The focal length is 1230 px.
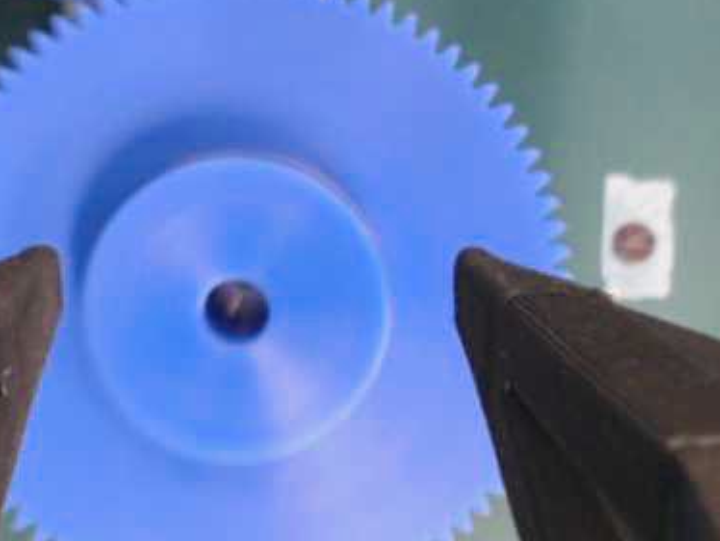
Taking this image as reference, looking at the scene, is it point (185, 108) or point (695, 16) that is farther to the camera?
point (695, 16)

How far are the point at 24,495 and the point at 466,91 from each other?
0.408 ft

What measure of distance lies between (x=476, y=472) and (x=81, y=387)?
0.085 metres

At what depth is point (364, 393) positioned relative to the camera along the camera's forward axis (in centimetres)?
25.5

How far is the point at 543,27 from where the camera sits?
1.025 feet

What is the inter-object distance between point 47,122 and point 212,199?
1.51 inches

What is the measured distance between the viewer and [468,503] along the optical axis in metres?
0.259

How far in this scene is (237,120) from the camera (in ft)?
0.805

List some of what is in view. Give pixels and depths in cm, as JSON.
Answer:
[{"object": "small gear", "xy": [239, 303], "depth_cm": 24.6}]

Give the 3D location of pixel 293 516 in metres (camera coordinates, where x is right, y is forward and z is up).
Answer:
(-0.014, 0.263, -0.053)

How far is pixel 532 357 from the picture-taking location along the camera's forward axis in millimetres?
135

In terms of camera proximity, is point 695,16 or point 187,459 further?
point 695,16

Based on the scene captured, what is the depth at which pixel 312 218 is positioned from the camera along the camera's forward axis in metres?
0.242

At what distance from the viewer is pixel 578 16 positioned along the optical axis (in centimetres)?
31.2

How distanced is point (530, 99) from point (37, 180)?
132 millimetres

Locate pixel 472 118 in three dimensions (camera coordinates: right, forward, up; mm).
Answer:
(23, 249, 31)

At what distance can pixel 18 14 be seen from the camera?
0.309m
